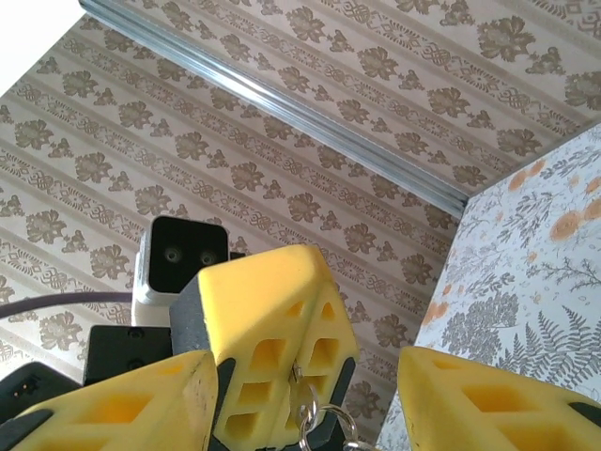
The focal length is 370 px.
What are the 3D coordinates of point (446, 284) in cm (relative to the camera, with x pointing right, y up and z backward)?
(25.2, -10.4, -64.3)

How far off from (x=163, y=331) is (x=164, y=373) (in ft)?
0.28

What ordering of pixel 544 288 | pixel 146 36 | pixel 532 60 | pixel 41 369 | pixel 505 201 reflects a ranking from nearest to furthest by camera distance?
pixel 41 369
pixel 544 288
pixel 532 60
pixel 505 201
pixel 146 36

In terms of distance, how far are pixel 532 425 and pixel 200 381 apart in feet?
0.21

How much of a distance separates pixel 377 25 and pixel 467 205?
386 mm

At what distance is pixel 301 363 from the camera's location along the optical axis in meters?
0.11

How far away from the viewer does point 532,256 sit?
1.498ft

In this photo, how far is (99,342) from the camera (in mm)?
139

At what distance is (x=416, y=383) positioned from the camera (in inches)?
3.15

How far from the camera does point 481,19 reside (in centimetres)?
47.1

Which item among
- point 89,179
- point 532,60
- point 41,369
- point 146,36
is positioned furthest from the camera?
point 146,36

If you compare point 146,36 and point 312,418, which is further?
point 146,36

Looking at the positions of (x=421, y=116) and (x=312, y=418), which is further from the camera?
(x=421, y=116)

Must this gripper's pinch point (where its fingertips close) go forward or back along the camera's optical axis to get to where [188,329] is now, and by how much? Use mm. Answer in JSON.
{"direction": "forward", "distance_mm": 27}

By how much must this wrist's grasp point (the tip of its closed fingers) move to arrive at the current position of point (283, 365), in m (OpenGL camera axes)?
(-0.007, -0.005, -0.013)

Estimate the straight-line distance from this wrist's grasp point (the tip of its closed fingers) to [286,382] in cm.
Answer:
2.1

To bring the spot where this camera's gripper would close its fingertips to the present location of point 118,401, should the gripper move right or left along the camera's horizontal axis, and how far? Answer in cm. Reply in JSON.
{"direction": "left", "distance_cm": 3.8}

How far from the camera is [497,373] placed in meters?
0.07

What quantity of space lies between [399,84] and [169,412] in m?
0.66

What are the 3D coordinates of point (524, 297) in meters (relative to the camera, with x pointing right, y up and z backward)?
(0.264, -0.086, -0.433)

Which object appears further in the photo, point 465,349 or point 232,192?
point 232,192

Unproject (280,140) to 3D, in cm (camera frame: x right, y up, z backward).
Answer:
(-5.1, 18.8, -81.4)

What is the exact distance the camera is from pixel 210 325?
104mm

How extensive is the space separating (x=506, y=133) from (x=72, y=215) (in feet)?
2.64

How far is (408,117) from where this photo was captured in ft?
2.27

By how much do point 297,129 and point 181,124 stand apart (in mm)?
252

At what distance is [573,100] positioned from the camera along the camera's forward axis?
0.51 metres
